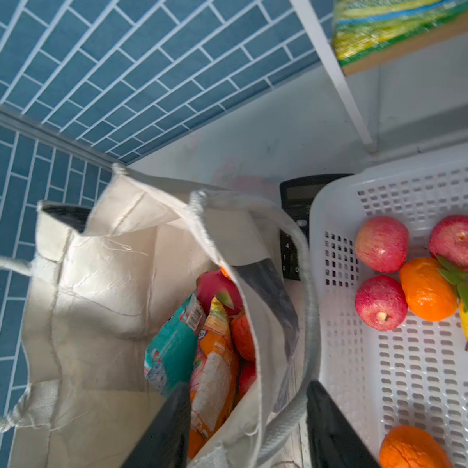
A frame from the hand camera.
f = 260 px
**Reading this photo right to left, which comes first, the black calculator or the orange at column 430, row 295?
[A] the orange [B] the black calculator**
A

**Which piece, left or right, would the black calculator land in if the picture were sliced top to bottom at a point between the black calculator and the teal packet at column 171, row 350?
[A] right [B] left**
A

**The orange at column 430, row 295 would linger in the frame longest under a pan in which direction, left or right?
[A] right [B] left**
A

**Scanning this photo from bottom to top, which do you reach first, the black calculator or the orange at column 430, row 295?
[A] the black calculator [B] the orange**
B

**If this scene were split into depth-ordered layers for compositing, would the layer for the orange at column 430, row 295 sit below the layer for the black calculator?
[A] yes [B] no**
B

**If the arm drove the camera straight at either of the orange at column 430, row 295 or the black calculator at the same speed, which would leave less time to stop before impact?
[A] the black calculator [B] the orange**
B

